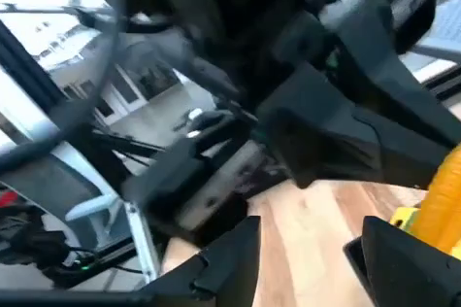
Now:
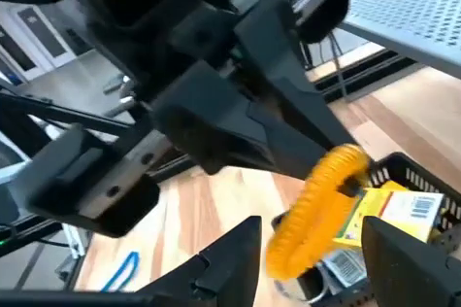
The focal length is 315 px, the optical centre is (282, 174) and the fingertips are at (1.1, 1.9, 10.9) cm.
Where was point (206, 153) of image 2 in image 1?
[300, 165]
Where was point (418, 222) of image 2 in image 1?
out of view
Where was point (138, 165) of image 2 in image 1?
[232, 178]
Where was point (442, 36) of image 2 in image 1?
out of view
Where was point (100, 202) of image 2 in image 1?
[197, 214]
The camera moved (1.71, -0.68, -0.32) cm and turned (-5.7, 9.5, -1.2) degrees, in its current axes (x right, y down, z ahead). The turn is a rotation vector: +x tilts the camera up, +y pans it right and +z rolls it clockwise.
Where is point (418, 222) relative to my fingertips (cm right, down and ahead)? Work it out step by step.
Same point in image 1: out of view, so can't triangulate
Estimated depth ≈ 24.6 cm
Right of the camera = (x − centre x) × depth ÷ focal length = (418 − 282) × 24.6 ÷ 315 = 10.6 cm
Down from the camera = (y − centre y) × depth ÷ focal length = (222 − 174) × 24.6 ÷ 315 = 3.7 cm
Offset = (right, down, depth) − fingertips = (10.6, 3.7, 24.6) − (1.1, 1.9, 10.9) = (9.5, 1.8, 13.7) cm
Is that point where the fingertips would close? no
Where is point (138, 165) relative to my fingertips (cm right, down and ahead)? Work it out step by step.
Same point in image 1: (232, 178)
Lens distortion: small
Without the rotation = (232, 178) rotated by (5.7, -9.5, 1.2) degrees = (176, 144)
Parallax in x = 176 − 138 = 38 px
Pixels from centre = 176 − 282 = -106 px
Depth = (focal length × move right − pixels from centre × move ahead) ÷ parallax = (315 × 1.71 − (-106) × (-0.32)) ÷ 38 = (538.65 − 33.92) ÷ 38 = 504.73 ÷ 38 = 13.3 cm
Right of the camera = (x − centre x) × depth ÷ focal length = (138 − 282) × 13.3 ÷ 315 = -6.1 cm
Down from the camera = (y − centre y) × depth ÷ focal length = (165 − 174) × 13.3 ÷ 315 = -0.4 cm
Offset = (right, down, depth) − fingertips = (-6.1, -0.4, 13.3) − (1.1, 1.9, 10.9) = (-7.2, -2.3, 2.4) cm
Is that point where the fingertips would close? no
